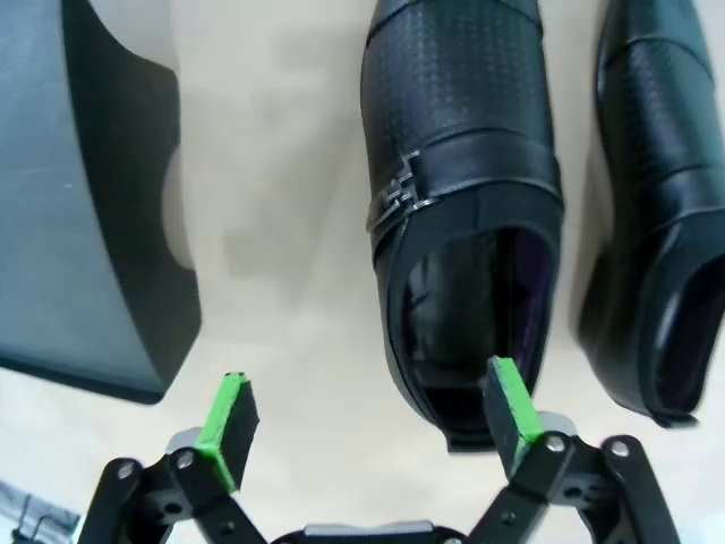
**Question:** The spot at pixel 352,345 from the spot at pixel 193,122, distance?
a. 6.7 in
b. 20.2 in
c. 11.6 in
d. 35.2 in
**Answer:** a

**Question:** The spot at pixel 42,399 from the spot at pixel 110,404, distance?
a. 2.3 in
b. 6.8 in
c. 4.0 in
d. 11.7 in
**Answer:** c

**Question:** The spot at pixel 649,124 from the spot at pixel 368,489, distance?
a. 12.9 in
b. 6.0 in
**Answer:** a

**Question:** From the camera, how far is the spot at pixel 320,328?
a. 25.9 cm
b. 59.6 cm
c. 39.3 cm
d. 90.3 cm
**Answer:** a

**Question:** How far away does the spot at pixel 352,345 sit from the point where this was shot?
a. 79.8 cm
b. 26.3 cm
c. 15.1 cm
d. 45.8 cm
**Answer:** b

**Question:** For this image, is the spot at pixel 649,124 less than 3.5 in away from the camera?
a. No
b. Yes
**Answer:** a

